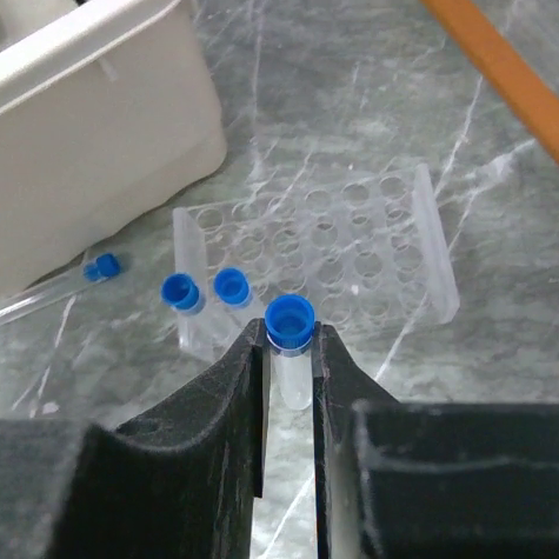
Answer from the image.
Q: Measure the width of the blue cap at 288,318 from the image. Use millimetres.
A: 13 millimetres
